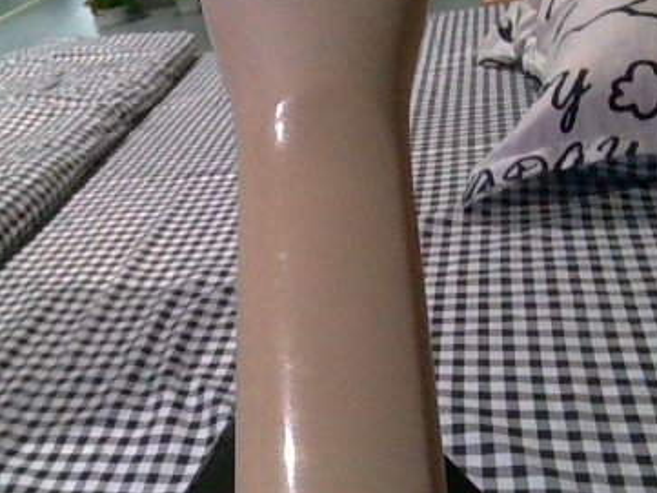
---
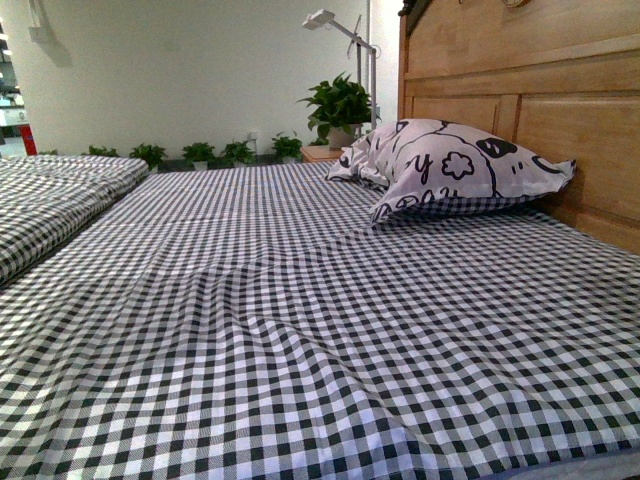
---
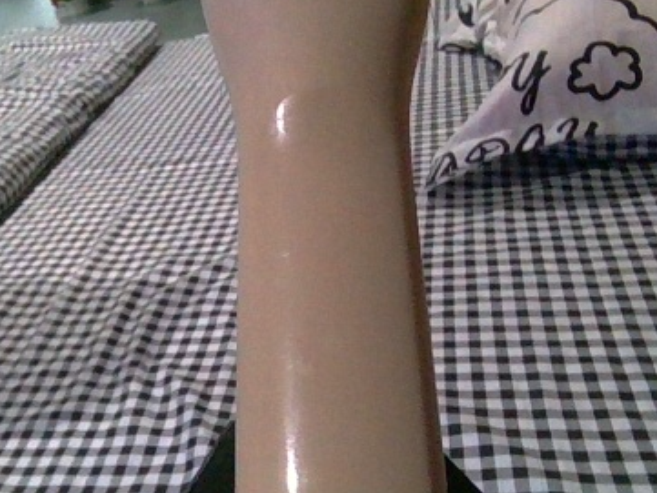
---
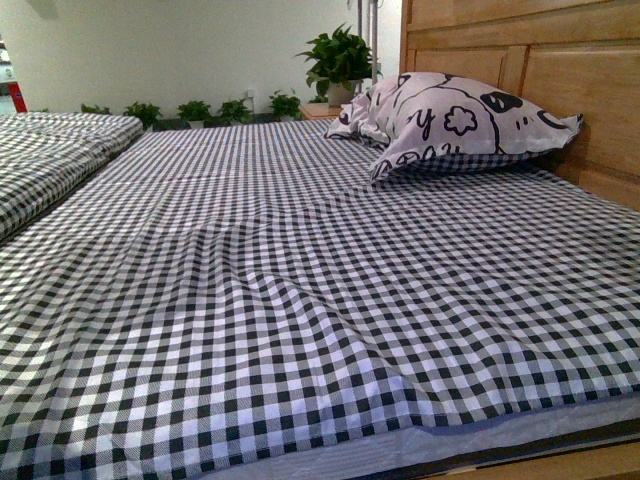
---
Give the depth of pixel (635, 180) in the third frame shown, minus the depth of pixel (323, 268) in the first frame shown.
73.4 cm
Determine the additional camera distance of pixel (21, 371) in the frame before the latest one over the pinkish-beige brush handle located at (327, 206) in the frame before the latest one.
59.8 cm
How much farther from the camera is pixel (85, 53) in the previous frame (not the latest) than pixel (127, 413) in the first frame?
90.6 cm
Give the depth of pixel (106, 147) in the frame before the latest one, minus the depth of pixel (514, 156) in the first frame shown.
37.9 cm
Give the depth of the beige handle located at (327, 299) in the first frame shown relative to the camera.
8.3 cm
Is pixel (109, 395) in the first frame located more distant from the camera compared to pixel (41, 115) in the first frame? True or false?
False
